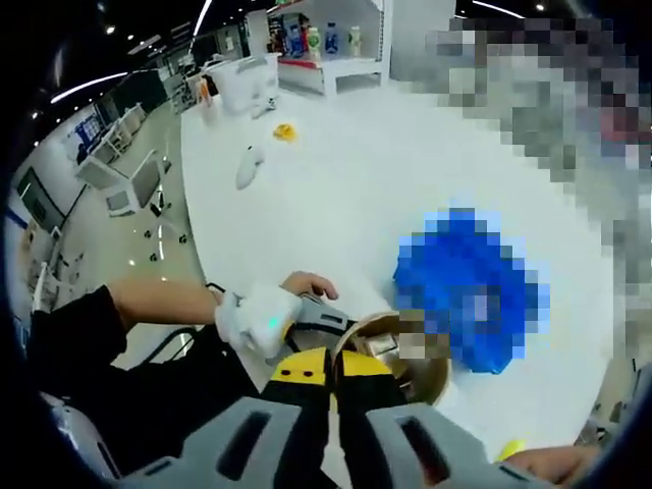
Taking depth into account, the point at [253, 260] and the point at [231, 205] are 17 centimeters apart.
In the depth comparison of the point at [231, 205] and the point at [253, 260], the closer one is the point at [253, 260].
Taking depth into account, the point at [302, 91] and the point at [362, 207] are 85 centimeters apart.
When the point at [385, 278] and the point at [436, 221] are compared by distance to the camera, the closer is the point at [385, 278].
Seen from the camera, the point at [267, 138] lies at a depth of 60 centimeters.
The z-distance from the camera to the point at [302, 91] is 86 centimeters.
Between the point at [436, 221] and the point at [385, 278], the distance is 17 centimeters.
